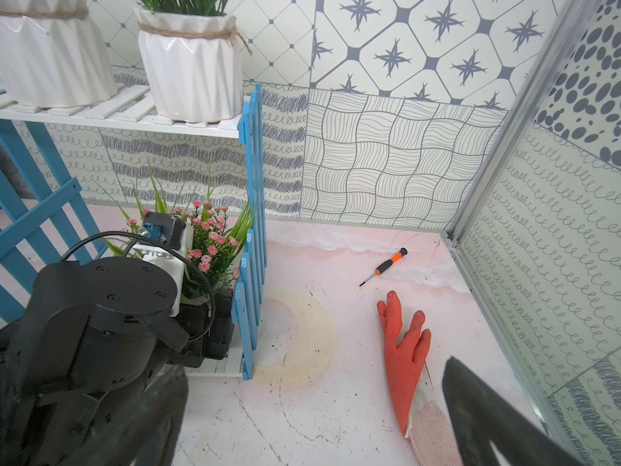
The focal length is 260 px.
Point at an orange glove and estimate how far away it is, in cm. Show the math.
Position in the image: (406, 355)
Edges: (385, 365), (425, 360)
Span in the image = √((425 - 385)² + (365 - 360)²) = 40 px
True span ≈ 5.5 cm
Depth = focal length · true span / span in the image = 260 · 5.5 / 40 = 35.8 cm
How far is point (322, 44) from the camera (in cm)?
43.7
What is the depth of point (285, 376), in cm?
35.8
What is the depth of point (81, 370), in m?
0.15
